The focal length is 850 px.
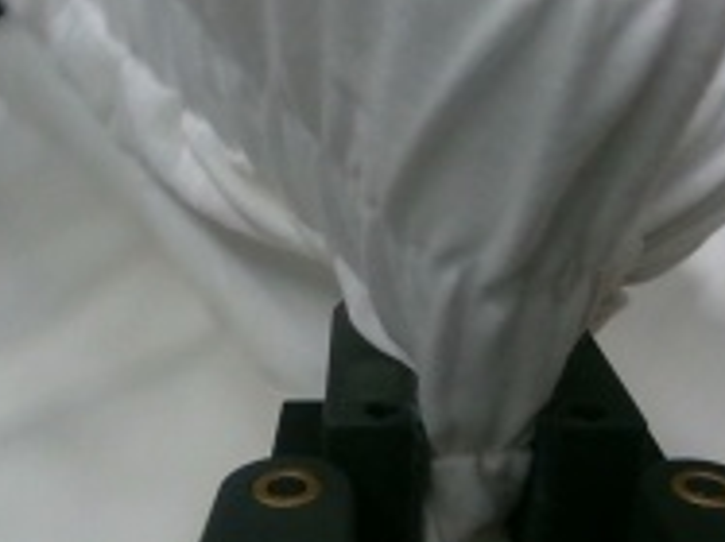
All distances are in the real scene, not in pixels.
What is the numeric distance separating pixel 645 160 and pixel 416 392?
0.031m

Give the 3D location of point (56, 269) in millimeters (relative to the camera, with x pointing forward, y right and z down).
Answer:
(315, -114, 0)

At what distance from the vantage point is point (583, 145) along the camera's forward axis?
70 mm

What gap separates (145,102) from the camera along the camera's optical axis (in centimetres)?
13.0

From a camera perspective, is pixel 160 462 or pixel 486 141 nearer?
pixel 486 141

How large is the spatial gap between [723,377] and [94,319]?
215mm

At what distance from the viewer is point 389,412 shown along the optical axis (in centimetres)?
8.0

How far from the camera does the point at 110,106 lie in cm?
14.0

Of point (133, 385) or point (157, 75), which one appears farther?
point (133, 385)

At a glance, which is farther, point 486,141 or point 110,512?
point 110,512

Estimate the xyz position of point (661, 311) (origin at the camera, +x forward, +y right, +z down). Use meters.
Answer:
(0.296, 0.105, 0.015)

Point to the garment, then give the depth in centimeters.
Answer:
[455, 90], 7.0 centimeters

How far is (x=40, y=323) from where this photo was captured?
296 mm

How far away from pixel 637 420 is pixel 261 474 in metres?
0.034

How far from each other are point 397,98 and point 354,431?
0.098 ft

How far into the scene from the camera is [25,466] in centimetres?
25.4

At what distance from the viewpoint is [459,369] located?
0.267 feet

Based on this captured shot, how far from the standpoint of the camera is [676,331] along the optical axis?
0.290 m
